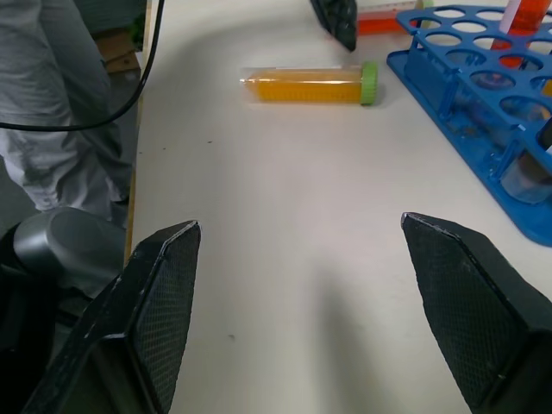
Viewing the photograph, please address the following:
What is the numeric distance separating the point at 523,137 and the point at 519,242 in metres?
0.06

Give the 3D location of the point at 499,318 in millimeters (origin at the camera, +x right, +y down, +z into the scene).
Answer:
(42, 20, 61)

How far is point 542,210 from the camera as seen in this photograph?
0.20 metres

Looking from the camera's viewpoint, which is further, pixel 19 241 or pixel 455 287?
pixel 19 241

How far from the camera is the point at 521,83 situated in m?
0.22

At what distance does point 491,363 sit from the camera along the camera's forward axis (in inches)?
2.47

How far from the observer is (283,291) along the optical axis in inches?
7.37

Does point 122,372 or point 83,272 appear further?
point 83,272

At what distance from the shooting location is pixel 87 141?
0.92 meters

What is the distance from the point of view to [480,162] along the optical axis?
22.5 cm

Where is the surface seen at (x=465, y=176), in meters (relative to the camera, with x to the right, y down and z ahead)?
(0.140, -0.021, 0.242)

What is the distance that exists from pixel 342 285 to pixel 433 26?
26.9 centimetres

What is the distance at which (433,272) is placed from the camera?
3.30 inches

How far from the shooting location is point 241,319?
17.8 cm

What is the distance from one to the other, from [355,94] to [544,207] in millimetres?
155

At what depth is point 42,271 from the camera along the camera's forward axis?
35.0 cm

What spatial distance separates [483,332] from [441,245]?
0.070 feet

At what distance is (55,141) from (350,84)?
83.4 cm

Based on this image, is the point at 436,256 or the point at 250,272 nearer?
the point at 436,256

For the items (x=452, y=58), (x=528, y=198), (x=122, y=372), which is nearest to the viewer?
(x=122, y=372)

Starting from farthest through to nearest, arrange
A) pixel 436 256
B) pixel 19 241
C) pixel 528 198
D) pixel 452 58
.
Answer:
1. pixel 19 241
2. pixel 452 58
3. pixel 528 198
4. pixel 436 256

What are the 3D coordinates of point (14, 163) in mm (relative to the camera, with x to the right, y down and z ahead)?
(-632, -106, 835)

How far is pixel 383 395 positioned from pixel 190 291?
0.11 meters
